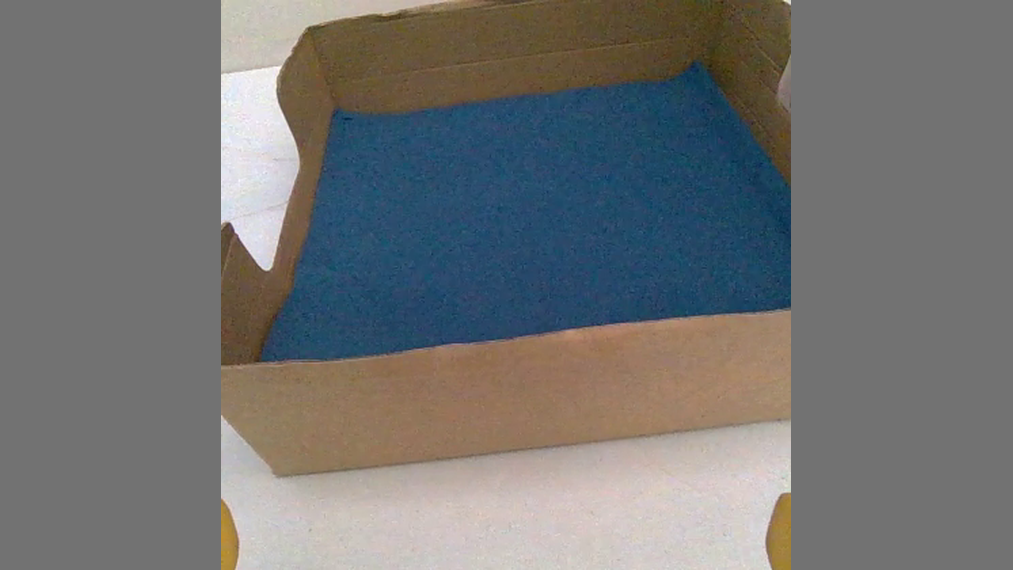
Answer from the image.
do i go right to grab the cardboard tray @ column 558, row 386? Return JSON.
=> {"estimate": true}
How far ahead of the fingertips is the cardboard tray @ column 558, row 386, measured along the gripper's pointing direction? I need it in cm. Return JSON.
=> {"estimate_cm": 4.6}
